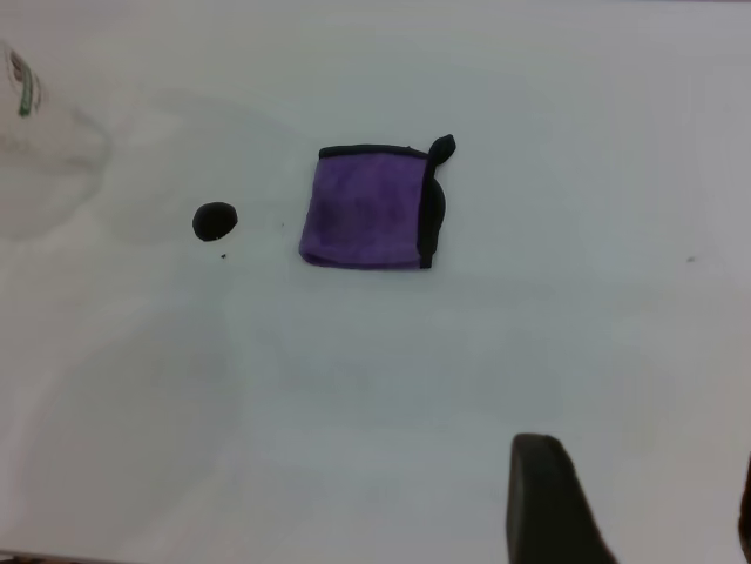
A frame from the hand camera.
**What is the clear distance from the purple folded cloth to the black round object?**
6.1 centimetres.

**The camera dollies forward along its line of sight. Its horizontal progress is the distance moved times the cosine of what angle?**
57 deg.

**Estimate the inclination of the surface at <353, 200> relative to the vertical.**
85 deg.

